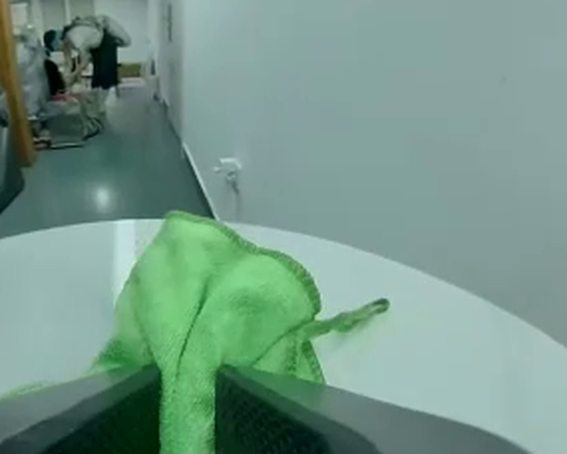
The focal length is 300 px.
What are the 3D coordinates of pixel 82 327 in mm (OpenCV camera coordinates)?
(-98, 53, 124)

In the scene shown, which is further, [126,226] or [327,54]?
[327,54]

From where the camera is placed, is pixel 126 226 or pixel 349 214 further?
pixel 349 214

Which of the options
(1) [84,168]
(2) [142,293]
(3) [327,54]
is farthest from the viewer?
(1) [84,168]

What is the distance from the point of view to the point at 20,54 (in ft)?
4.916

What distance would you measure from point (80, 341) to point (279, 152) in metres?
0.672

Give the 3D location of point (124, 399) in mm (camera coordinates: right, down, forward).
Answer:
(-45, 53, 74)

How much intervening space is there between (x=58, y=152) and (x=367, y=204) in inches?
97.86

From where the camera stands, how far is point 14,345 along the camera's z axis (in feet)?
0.341

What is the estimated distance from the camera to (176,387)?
100 millimetres

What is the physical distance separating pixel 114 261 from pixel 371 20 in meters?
0.466

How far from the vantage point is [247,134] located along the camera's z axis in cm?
92.3

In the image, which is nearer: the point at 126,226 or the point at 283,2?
the point at 126,226

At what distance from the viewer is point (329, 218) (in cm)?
57.3

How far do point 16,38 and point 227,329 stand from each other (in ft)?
8.762

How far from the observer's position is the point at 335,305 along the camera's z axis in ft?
0.565

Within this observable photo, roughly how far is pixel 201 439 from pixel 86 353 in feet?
0.223

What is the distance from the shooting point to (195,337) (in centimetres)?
11.0

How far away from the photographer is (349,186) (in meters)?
0.510

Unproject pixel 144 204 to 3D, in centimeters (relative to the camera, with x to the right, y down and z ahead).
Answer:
(-78.6, -13.4, 158.4)

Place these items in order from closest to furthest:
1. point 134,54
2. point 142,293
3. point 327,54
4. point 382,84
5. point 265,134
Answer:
point 142,293
point 382,84
point 327,54
point 265,134
point 134,54

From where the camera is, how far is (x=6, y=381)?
0.090 metres

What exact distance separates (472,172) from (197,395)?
0.338 m
